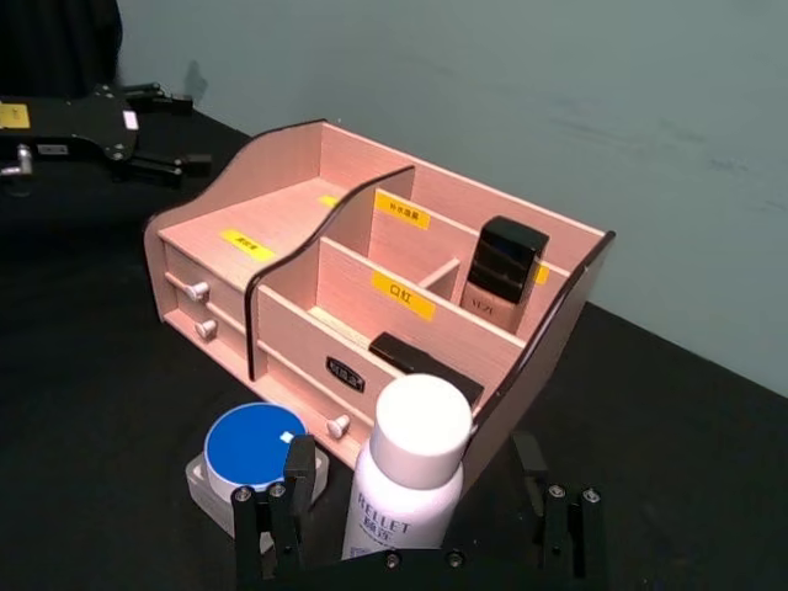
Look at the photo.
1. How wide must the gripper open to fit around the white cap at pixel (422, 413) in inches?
1.3 inches.
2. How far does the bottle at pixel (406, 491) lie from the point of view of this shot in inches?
7.1 inches.
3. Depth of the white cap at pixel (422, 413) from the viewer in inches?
6.9 inches.
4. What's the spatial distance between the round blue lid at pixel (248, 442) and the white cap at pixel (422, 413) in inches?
4.9 inches.
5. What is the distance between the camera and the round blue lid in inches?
10.1 inches.
